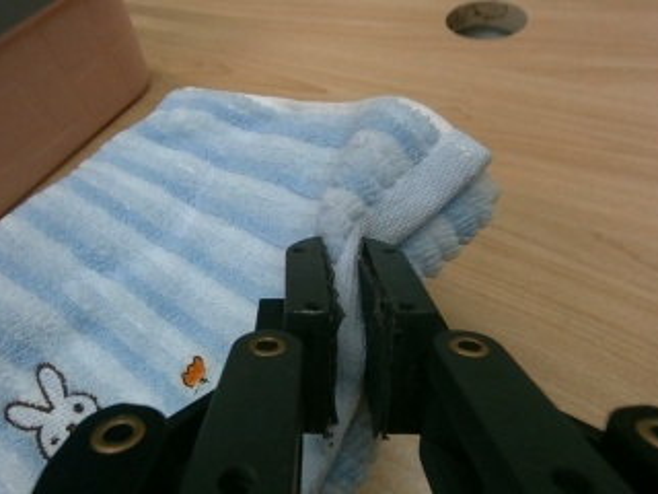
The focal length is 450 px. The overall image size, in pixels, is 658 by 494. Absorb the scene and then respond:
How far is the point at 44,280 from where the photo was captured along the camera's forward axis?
0.431 feet

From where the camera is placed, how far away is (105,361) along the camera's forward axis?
0.11 m

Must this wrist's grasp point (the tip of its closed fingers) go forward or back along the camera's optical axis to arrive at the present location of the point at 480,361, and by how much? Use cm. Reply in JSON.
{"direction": "back", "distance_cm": 4.6}

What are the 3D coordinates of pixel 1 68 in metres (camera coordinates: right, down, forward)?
(-0.153, -0.083, 0.197)

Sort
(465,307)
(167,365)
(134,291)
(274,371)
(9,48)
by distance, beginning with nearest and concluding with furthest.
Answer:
(274,371), (167,365), (134,291), (465,307), (9,48)

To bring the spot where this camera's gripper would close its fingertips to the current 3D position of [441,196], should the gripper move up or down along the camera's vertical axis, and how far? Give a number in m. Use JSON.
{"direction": "up", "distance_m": 0.020}

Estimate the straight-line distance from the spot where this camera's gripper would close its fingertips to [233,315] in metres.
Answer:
0.03

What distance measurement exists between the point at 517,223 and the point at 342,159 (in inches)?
3.66

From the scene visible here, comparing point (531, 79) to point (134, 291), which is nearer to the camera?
point (134, 291)

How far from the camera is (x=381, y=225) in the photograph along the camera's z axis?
4.64 inches

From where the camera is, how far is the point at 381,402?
8.0 cm

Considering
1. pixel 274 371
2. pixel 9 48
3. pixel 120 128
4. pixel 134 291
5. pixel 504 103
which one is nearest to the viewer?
pixel 274 371

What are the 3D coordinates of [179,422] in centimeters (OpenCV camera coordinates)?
(-2.0, 2.4, 5.9)

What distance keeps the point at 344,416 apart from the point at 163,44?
0.32 meters

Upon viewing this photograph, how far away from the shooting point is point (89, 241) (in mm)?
145

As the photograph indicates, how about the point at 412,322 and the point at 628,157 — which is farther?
the point at 628,157

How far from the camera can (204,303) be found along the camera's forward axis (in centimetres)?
12.3

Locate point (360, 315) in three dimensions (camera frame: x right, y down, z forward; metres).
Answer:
(0.007, 0.014, 0.095)

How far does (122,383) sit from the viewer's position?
0.11 m

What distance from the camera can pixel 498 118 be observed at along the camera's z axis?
234mm

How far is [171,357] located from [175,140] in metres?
0.10

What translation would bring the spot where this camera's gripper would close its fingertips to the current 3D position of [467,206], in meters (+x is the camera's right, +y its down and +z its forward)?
(0.038, -0.018, 0.020)

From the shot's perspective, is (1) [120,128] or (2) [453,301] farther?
(1) [120,128]

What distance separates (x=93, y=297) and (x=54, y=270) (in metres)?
0.02

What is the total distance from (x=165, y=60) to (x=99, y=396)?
0.27 meters

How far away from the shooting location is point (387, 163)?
0.12 metres

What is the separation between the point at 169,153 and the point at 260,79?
12.6 centimetres
